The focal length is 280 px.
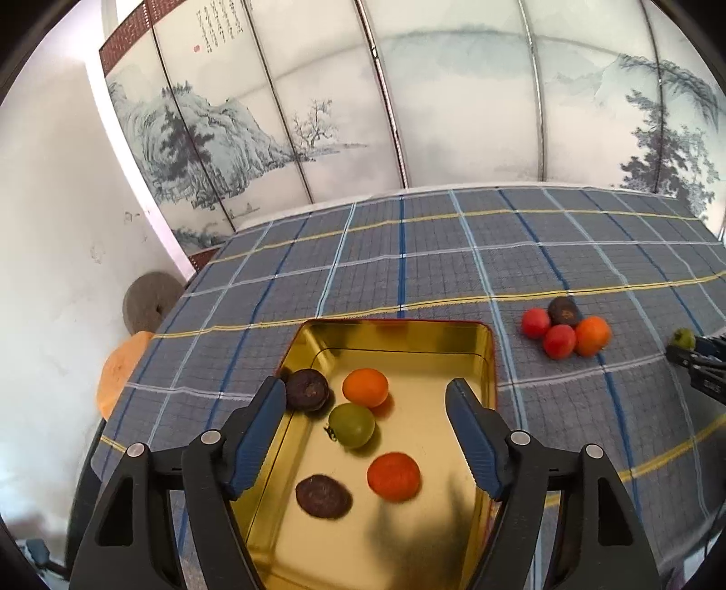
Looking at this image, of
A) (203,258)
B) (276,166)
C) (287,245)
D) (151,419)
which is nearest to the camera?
(151,419)

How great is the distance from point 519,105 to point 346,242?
743 millimetres

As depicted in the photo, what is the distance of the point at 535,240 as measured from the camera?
35.2 cm

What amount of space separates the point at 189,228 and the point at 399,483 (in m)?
1.708

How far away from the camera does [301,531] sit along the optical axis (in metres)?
0.165

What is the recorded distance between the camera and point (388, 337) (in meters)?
0.257

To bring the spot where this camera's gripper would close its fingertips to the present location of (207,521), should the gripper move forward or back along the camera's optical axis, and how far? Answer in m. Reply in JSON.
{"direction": "back", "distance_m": 0.090}

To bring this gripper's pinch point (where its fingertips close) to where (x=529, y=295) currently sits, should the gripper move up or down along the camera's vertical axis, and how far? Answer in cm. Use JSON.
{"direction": "up", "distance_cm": 4.9}

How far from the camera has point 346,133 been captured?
33.54 inches

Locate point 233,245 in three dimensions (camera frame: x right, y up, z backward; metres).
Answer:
(-0.309, 0.147, -0.595)

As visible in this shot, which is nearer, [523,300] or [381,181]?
[523,300]

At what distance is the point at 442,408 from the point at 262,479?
16.6cm

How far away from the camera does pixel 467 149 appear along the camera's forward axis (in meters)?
0.751

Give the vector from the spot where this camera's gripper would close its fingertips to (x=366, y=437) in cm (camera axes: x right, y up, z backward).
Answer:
(0.2, -6.6, -7.0)

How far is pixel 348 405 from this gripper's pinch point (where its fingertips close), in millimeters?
92

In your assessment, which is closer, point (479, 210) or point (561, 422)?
point (561, 422)

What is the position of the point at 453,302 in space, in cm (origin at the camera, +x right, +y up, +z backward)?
(10.0, 0.5, -30.3)

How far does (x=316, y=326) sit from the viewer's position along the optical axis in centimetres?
26.5

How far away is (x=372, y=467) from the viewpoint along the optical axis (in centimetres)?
17.4

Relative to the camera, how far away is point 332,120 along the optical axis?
2.736 ft

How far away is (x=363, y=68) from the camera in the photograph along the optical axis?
0.628 meters

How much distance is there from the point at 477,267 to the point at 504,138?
0.679m

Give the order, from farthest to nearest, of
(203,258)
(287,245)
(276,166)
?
(203,258) > (276,166) > (287,245)

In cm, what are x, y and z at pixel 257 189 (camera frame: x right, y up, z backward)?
(-50.8, 56.4, -117.3)

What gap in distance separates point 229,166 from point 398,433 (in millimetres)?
1347

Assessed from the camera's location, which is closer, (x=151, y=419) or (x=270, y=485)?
(x=270, y=485)

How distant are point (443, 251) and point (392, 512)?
1.079ft
